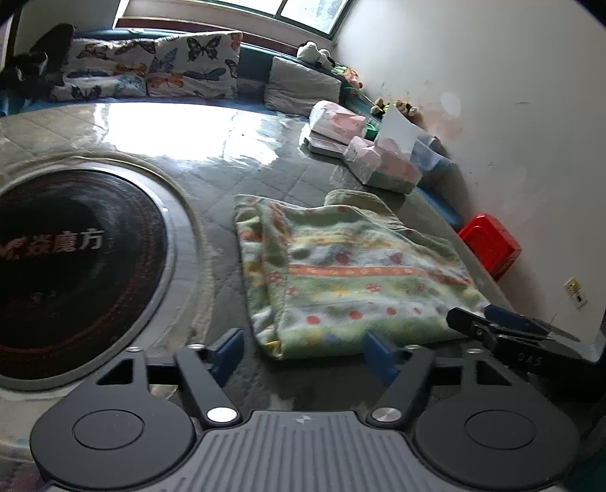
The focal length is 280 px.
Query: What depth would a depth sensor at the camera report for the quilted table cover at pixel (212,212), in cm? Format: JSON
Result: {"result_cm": 25.0}
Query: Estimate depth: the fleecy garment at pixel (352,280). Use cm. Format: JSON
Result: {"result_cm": 23.6}
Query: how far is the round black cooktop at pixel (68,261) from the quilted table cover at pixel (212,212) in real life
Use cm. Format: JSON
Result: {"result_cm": 13.9}
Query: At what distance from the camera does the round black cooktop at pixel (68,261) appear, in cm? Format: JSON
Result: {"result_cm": 15.8}
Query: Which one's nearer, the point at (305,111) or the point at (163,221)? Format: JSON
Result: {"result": "point at (163,221)"}
